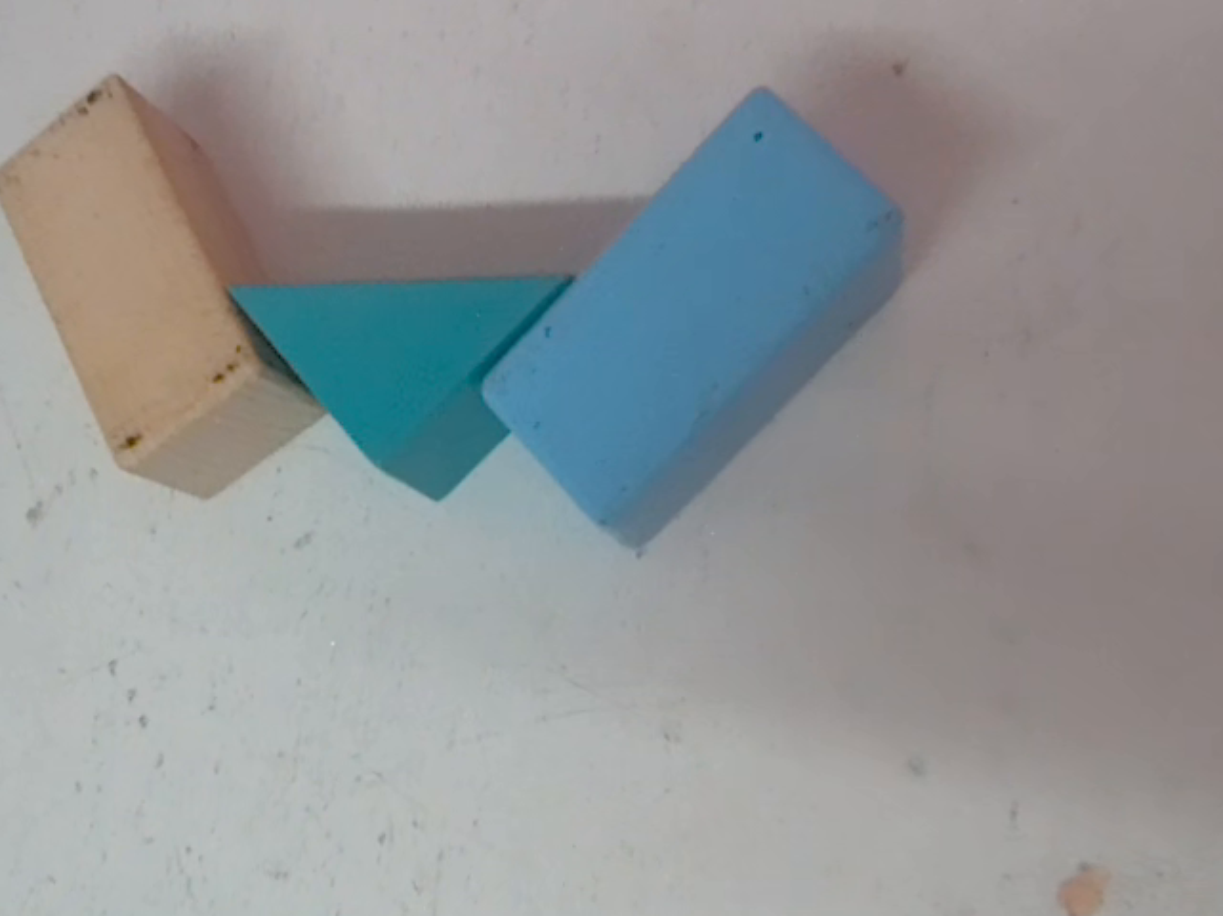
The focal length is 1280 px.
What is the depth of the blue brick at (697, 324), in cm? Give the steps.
Physical size ≈ 5.7 cm
Opposite edges: (555, 476), (848, 163)
Apparent size = sqrt((848 - 555)^2 + (476 - 163)^2) = 429 px
Depth = focal length * physical size / apparent size = 1280 * 5.7 / 429 = 17.0 cm
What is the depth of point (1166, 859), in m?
0.182
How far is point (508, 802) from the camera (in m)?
0.212
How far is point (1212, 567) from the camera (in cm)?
18.6
